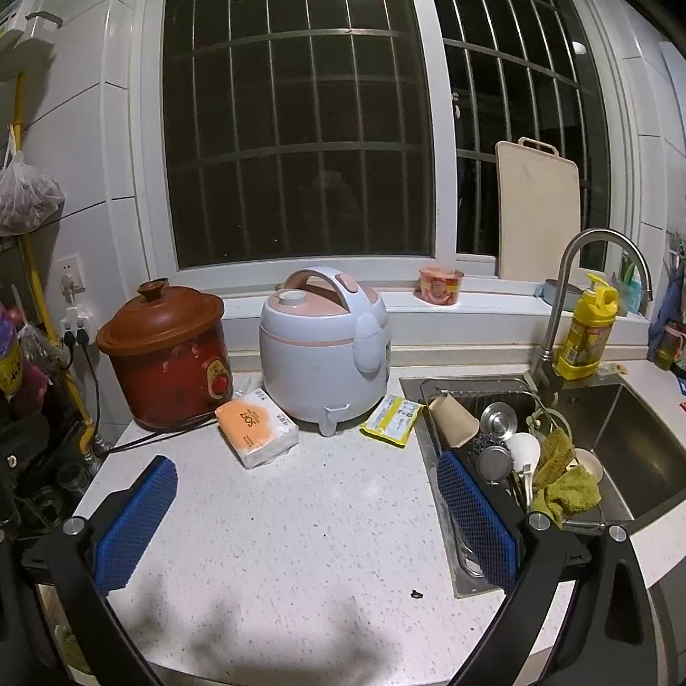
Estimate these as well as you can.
Real-world size, the white rice cooker vs the yellow snack wrapper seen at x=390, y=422: the larger one is the white rice cooker.
Shifting the white rice cooker seen at x=325, y=336 onto where the yellow snack wrapper seen at x=390, y=422 is means going, along the camera's axes, 0.106 metres to the right, 0.126 metres down and 0.078 metres forward.
